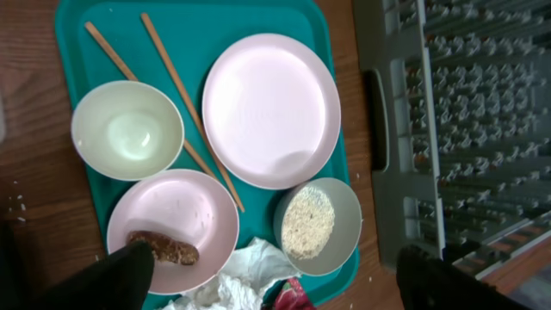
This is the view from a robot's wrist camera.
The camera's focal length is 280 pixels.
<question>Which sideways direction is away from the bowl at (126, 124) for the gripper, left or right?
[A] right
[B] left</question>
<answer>A</answer>
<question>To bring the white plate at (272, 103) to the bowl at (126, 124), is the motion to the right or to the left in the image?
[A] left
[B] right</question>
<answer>A</answer>
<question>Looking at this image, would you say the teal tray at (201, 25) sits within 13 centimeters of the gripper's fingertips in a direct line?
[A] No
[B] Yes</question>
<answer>A</answer>
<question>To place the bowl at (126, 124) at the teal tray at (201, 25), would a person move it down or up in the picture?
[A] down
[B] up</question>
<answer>B</answer>
